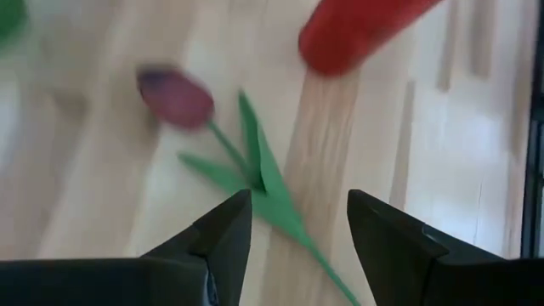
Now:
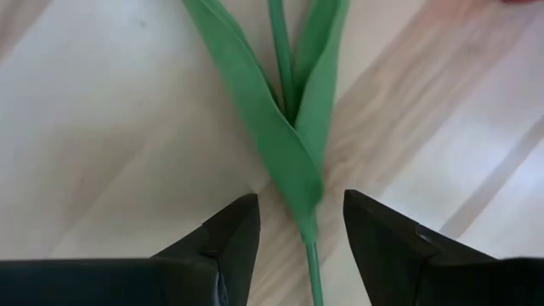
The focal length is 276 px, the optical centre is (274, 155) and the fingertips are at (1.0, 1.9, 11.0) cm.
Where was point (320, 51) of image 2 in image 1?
[259, 151]
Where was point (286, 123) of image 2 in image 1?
[259, 189]
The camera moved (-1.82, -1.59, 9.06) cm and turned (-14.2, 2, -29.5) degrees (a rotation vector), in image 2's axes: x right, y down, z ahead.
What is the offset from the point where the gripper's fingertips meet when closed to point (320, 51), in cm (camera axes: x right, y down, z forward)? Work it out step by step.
In image 1: (259, 151)
Lens distortion: small
With the camera's turn undone = (259, 151) rotated by (14.2, -2, 29.5) degrees = (271, 74)
Parallax in x = 271 − 320 = -49 px
Pixels from centre = 271 − 274 = -3 px
Depth = (focal length × move right − pixels from centre × move ahead) / parallax = (276 × (-1.82) − (-3) × 9.06) / (-49) = (-502.32 − (-27.18)) / (-49) = -475.14 / (-49) = 9.7 cm
Right of the camera = (x − centre x) × depth / focal length = (320 − 274) × 9.7 / 276 = 1.6 cm
Down from the camera = (y − centre y) × depth / focal length = (51 − 155) × 9.7 / 276 = -3.7 cm
Offset = (right, down, depth) − fingertips = (1.6, -3.7, 9.7) − (1.0, 1.9, 11.0) = (0.6, -5.6, -1.3) cm
Between the fingers? no
